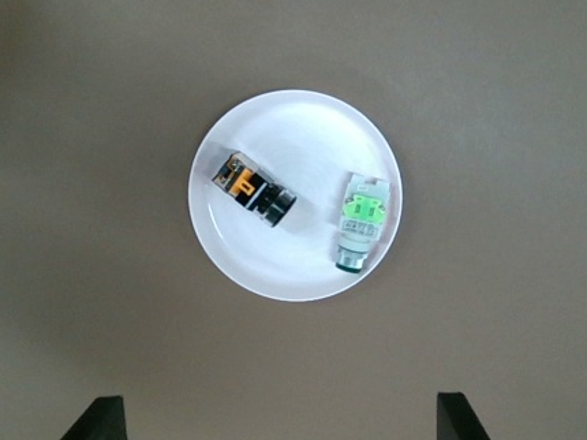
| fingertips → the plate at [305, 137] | 12.4 inches. |
